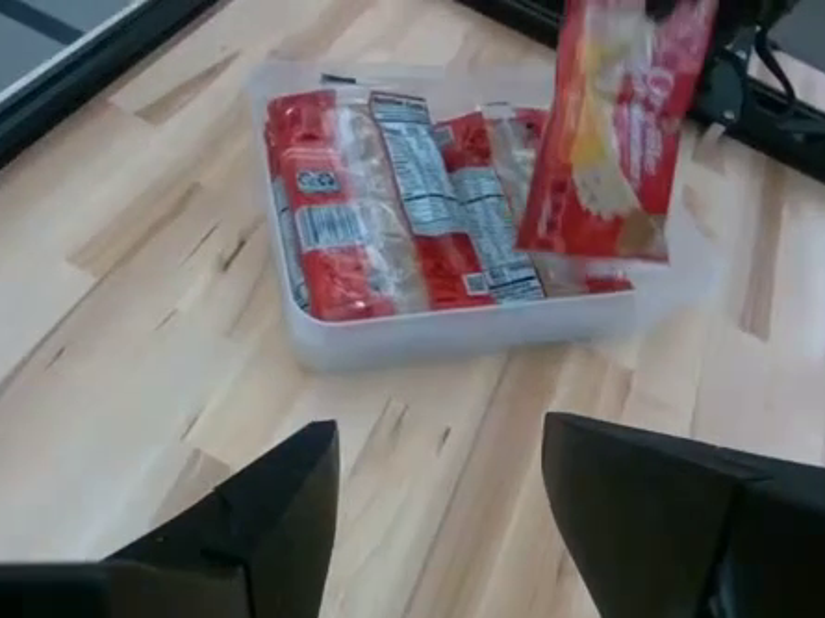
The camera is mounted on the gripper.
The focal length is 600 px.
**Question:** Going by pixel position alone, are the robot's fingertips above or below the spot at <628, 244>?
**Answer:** In the photo, the robot's fingertips are below the spot at <628, 244>.

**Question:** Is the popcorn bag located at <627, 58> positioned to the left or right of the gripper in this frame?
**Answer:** right

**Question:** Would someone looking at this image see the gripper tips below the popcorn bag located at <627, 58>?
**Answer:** Yes.

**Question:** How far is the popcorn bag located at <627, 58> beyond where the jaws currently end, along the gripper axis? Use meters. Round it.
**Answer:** About 0.26 meters, forward only.

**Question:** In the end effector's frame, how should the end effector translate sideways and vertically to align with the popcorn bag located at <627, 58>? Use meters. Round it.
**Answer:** Move the gripper 0.12 meters to the right and 0.09 meters up.

